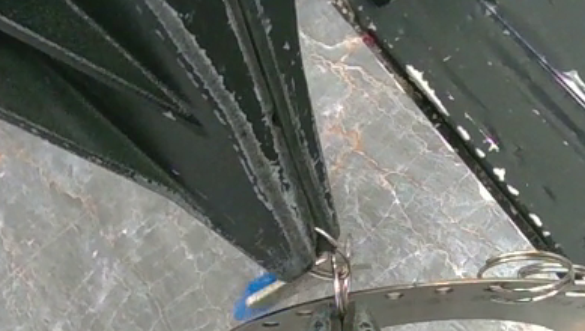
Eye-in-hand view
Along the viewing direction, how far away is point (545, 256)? From the viewpoint of this photo, point (545, 256) is 29.6 centimeters away.
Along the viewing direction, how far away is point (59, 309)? From the viewpoint of this photo, point (59, 309) is 41.3 centimeters away.
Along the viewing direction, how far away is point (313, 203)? From the viewpoint of this photo, point (313, 203) is 11.8 centimeters away.
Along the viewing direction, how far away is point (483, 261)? From the viewpoint of this photo, point (483, 261) is 31.9 centimeters away.
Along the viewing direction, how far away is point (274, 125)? From the viewpoint of this photo, point (274, 125) is 10.7 centimeters away.
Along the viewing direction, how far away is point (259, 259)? From the viewpoint of this photo, point (259, 259) is 12.6 centimeters away.
